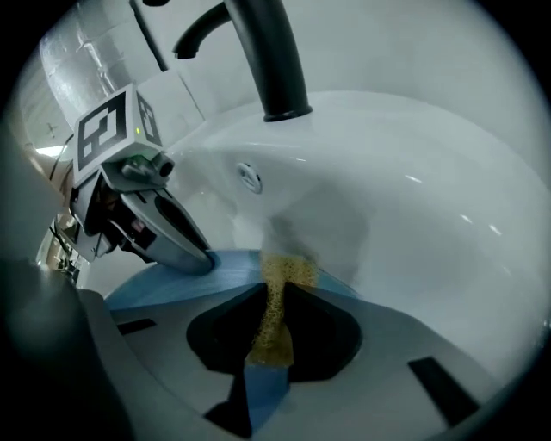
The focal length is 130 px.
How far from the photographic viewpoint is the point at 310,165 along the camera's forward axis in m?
0.063

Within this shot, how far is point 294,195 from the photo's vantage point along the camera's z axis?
8.3cm

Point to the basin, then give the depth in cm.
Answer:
[344, 155], 5.2 cm

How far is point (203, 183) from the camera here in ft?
0.795

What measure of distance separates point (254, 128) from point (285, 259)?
0.125m

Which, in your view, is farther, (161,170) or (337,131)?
(161,170)

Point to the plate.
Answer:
(171, 283)

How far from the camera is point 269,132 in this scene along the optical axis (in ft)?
0.290

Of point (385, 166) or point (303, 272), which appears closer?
point (385, 166)

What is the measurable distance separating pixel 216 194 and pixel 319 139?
8.35 inches

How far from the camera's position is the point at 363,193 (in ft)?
0.165

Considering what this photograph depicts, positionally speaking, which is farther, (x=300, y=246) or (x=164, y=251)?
(x=300, y=246)

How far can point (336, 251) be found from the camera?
8.8cm

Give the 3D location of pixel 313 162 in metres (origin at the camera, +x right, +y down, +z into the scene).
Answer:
(0.019, -0.030, 0.061)

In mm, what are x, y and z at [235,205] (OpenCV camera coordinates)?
(-61, -23, 186)

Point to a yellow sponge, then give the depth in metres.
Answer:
(278, 301), 0.098 metres

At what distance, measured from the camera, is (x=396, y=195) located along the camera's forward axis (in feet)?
0.132

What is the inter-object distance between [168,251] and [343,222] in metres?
0.127

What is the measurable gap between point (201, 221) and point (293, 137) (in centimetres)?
21.7

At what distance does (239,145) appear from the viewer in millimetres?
98
